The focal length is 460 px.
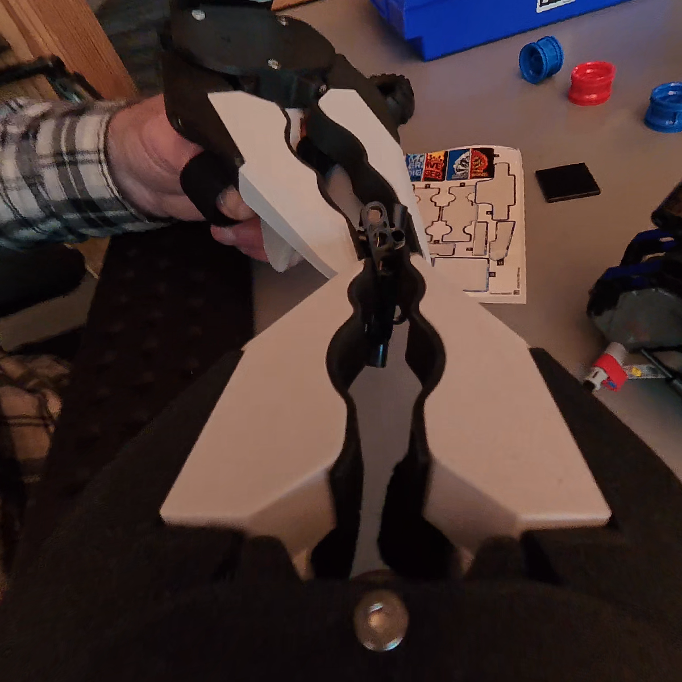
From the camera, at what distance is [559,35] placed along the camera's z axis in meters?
0.393

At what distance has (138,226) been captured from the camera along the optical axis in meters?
0.307

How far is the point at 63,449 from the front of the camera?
23.1cm

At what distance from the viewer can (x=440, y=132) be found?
0.345 meters

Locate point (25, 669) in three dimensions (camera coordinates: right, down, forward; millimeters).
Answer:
(-33, 34, 56)

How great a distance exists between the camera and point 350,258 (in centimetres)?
15.4

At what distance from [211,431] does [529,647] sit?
5.4cm

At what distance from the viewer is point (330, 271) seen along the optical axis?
156 mm

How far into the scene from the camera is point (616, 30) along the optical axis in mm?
373

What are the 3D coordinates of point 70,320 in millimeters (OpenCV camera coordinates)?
(-312, -30, 570)

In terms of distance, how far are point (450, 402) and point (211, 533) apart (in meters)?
0.043

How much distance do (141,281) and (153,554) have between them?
0.254 m

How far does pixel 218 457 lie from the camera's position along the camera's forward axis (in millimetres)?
76

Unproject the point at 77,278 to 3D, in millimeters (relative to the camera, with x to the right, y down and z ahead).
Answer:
(-282, -74, 524)

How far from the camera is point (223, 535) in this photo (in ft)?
0.216
